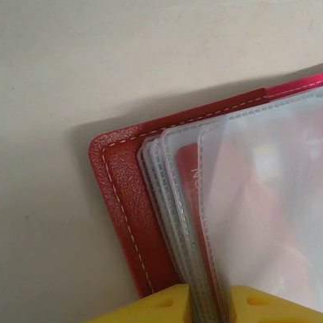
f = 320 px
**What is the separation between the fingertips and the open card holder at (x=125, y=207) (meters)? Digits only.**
0.037

